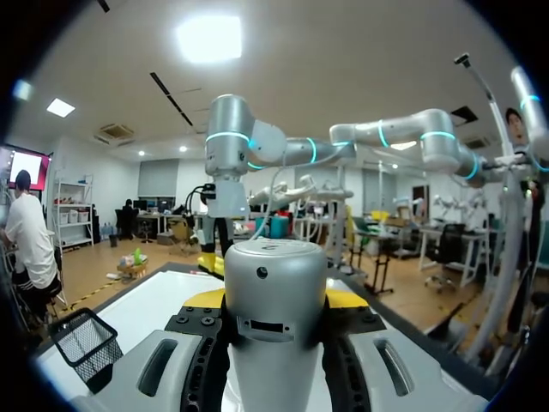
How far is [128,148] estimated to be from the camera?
3.40 meters

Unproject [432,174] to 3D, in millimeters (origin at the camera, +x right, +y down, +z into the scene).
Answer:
(4378, -1076, 3714)

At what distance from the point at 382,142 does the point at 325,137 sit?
352.8cm

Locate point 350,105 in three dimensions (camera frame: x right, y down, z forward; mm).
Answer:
(1116, -1676, 2325)

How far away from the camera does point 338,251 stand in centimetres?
212.4

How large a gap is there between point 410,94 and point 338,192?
1866 millimetres

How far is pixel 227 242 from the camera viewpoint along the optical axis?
424mm

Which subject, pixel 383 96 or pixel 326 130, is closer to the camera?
pixel 383 96

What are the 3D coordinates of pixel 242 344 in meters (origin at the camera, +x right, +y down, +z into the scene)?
(-0.018, 0.065, 0.071)

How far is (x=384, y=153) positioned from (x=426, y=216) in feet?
7.10

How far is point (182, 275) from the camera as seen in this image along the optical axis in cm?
50.4

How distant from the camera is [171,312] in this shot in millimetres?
290

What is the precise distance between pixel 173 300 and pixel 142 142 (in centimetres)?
473.4

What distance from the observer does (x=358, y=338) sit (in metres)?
0.05

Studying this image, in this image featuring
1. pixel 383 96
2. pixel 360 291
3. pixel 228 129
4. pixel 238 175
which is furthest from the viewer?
pixel 383 96

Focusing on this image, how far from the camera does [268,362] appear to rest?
0.07m

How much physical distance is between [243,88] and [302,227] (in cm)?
368.8

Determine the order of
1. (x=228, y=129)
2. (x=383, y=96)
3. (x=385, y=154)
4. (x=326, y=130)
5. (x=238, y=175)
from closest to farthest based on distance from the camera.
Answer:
(x=228, y=129)
(x=238, y=175)
(x=383, y=96)
(x=326, y=130)
(x=385, y=154)

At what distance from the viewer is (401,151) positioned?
3621 mm

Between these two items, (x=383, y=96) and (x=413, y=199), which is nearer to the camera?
(x=383, y=96)

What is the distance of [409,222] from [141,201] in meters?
7.10

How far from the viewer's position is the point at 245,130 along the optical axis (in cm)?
37.0

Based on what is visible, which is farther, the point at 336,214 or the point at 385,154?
the point at 385,154
